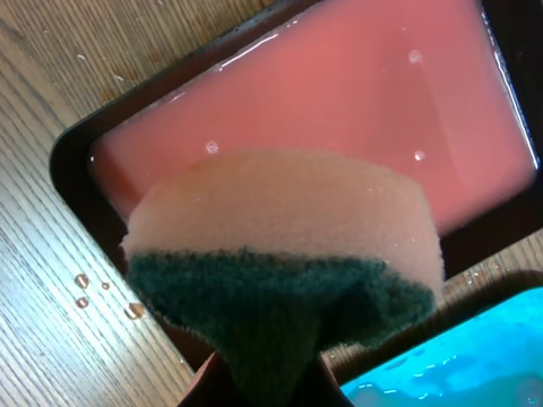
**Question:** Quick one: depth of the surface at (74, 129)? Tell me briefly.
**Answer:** 18.5 cm from the camera.

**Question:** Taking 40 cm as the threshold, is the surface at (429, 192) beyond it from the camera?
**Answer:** No.

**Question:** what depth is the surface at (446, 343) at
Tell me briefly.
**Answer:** 28.0 cm, roughly.

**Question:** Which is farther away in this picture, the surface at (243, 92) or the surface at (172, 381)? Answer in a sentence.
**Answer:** My answer is the surface at (172, 381).

